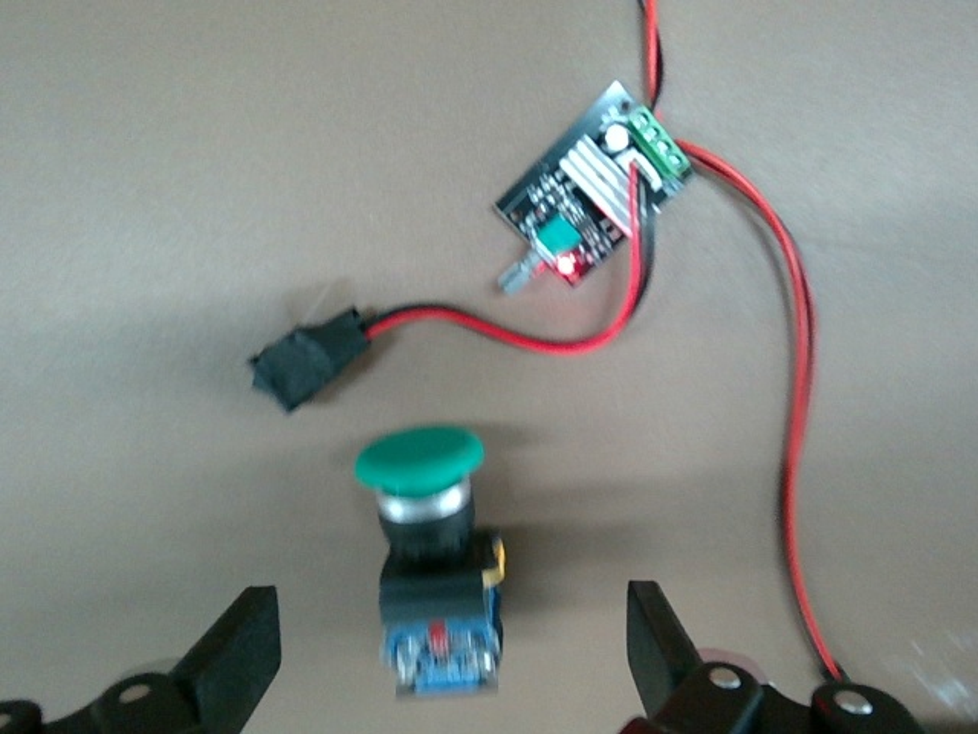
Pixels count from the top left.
how far to the small circuit board at pixel <595, 198> from the fingertips
=> 12.0 centimetres
Forward distance along the gripper's axis, fingertips to the green button at pixel <430, 520>?
=> 1.3 centimetres
How much lateral travel brings the tool tip in line with the green button at pixel <430, 520>?
=> left: 0.9 centimetres
